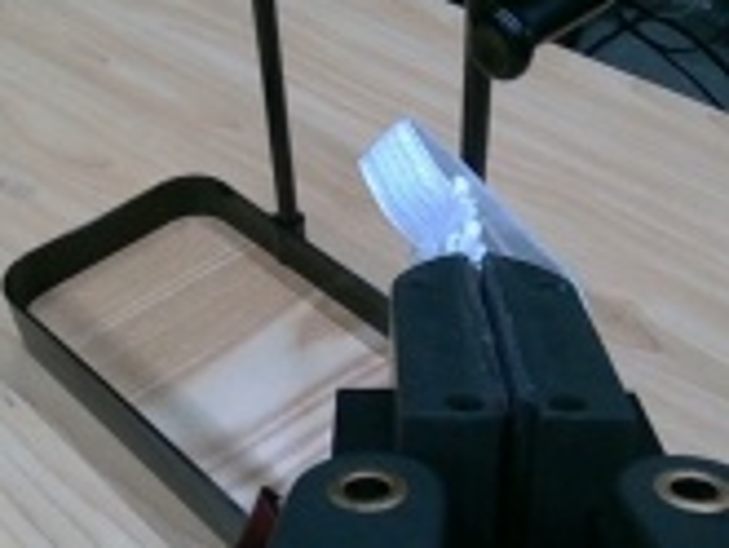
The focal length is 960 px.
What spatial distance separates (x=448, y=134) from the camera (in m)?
0.474

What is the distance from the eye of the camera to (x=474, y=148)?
0.269 metres

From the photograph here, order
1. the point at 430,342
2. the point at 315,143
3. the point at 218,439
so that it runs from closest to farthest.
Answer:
the point at 430,342 < the point at 218,439 < the point at 315,143

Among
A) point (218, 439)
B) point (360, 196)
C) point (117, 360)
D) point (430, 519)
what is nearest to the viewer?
point (430, 519)

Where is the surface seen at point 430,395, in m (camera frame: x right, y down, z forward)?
(0.006, 0.011, 0.083)

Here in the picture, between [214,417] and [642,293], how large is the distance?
18.1cm

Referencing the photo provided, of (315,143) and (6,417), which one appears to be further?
(315,143)

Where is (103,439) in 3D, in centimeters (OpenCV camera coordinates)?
(-9.1, 5.8, 33.7)

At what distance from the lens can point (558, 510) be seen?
0.261ft

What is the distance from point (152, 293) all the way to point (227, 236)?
0.043 meters

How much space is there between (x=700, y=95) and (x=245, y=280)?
144.2 cm

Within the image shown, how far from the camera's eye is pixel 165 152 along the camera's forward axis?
463mm

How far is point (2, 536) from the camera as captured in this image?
0.308m

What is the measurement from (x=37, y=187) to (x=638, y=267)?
0.269m

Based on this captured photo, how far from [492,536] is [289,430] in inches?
9.97

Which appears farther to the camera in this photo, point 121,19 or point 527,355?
point 121,19

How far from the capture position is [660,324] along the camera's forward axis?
1.239 feet

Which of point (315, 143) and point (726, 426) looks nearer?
point (726, 426)

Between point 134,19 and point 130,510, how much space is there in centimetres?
33.1

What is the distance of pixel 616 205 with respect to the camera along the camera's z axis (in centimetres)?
43.4

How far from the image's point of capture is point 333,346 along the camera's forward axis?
0.359 m

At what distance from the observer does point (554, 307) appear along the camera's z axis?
0.102 metres

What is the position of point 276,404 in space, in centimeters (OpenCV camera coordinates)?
(-3.1, 4.6, 33.9)
